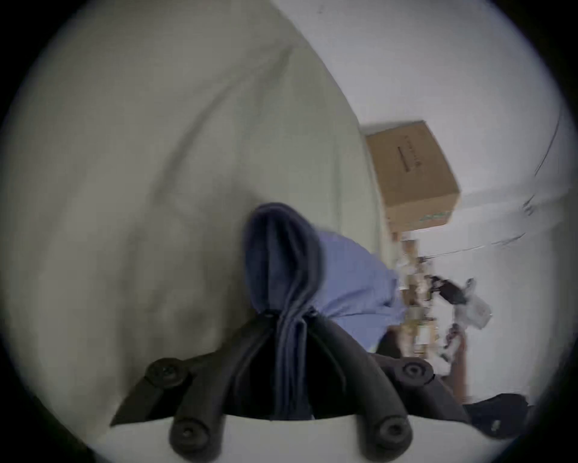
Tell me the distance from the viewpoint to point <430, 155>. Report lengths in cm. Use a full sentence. Point <430, 155> is at a depth of 74.4 cm.
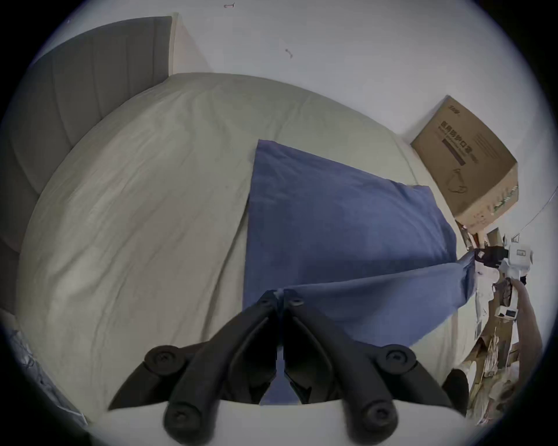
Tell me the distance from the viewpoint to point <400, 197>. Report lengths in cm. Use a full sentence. Point <400, 197> is at a depth of 33.3 cm.
